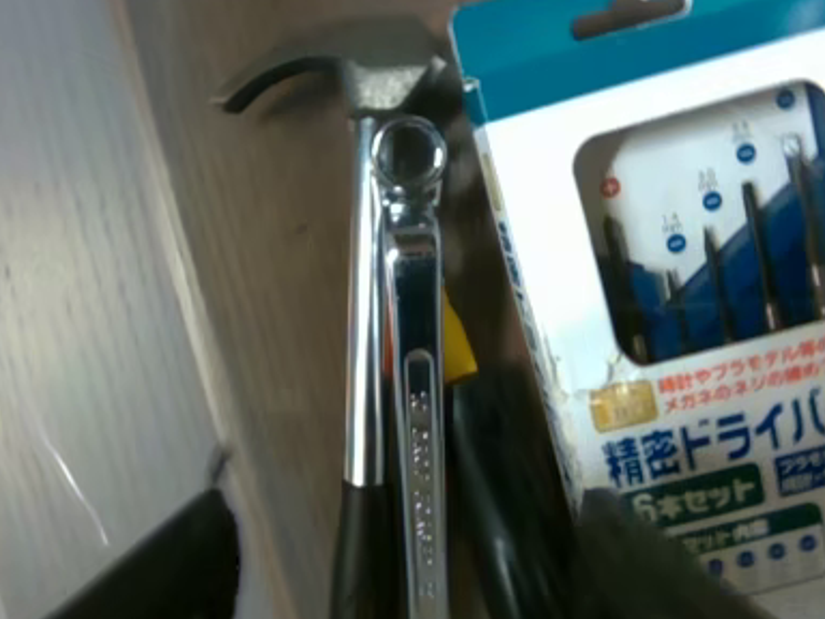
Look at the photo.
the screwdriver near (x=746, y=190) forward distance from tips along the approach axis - 6.1 centimeters
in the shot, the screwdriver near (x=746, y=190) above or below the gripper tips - above
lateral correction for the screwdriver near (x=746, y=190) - right
